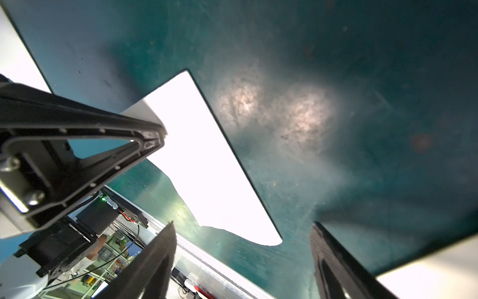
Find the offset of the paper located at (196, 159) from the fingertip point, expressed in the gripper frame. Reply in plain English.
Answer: Shift 1.3 inches to the left, 0.8 inches up and 1.7 inches forward.
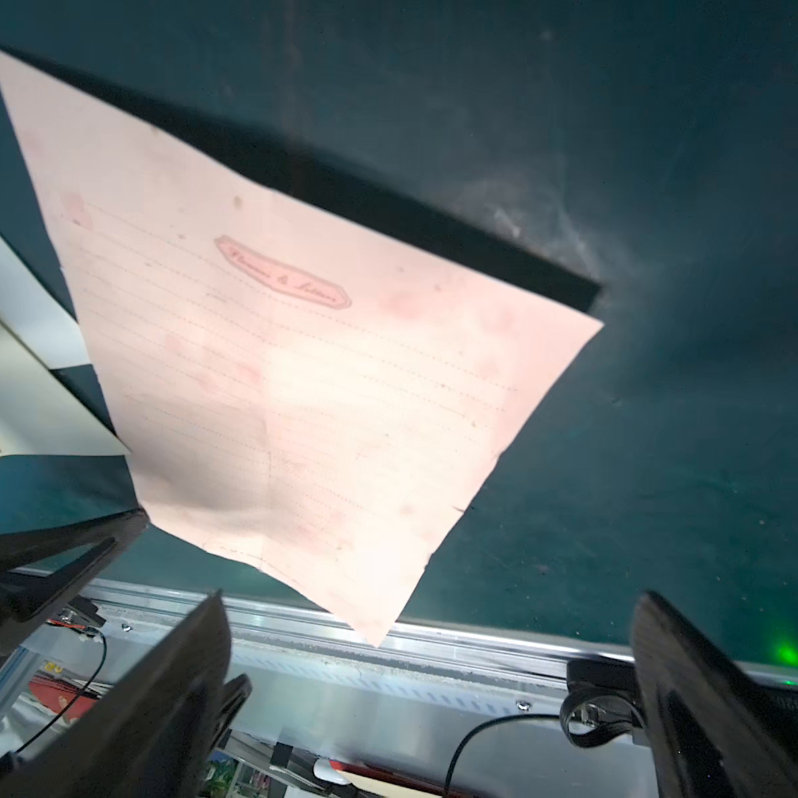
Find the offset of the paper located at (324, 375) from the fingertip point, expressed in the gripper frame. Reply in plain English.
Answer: Shift 1.2 inches to the left, 1.1 inches up and 2.3 inches forward.
